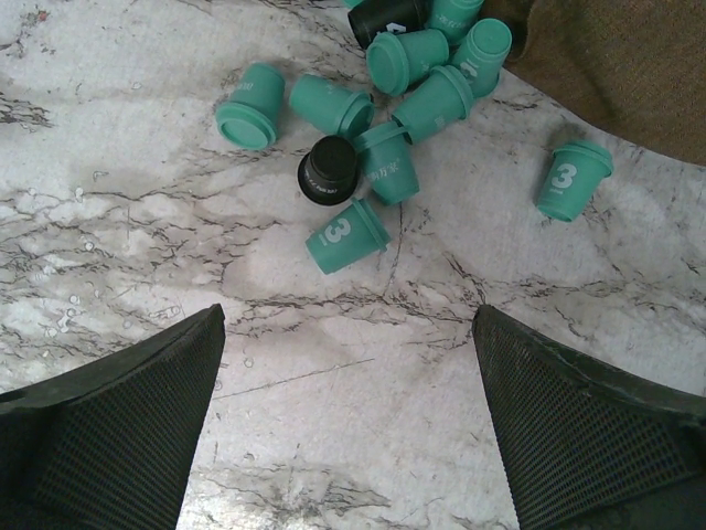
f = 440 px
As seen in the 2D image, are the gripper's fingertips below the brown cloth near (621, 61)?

yes

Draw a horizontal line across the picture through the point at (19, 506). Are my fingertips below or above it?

above

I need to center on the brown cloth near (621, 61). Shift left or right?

right

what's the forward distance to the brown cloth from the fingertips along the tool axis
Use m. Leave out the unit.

0.148

